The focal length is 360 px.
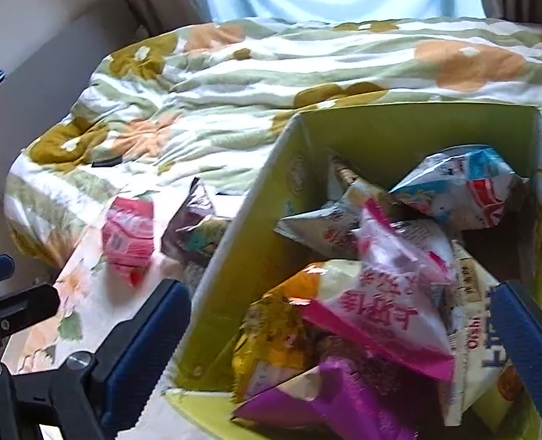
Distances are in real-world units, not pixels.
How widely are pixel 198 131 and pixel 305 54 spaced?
0.416 m

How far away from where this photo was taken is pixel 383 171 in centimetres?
36.9

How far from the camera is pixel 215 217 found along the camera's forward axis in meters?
0.391

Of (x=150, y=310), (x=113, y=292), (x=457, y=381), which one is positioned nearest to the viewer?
(x=150, y=310)

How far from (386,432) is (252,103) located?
0.961m

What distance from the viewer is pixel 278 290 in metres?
0.264

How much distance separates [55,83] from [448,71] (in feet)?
4.770

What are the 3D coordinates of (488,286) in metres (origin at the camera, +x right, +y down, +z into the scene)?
(0.134, 0.046, 0.194)

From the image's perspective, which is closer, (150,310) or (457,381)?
(150,310)

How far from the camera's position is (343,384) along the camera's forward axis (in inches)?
7.77

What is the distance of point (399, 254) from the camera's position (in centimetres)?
21.0

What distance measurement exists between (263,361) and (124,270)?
0.968ft

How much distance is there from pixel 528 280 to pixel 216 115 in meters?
0.959

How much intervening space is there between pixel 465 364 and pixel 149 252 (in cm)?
40.7

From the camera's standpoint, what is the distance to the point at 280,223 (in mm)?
338

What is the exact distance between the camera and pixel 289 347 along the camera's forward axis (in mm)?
237

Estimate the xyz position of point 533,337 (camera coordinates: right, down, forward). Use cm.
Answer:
(6.7, 3.4, 7.2)

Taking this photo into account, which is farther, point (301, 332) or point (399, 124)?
point (399, 124)

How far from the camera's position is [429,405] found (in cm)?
19.1

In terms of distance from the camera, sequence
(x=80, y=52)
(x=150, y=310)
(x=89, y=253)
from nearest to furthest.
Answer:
(x=150, y=310)
(x=89, y=253)
(x=80, y=52)

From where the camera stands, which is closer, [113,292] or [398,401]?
[398,401]

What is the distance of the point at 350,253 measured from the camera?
32.2 cm

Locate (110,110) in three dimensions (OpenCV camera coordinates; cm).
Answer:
(-60.6, -37.7, 118.2)
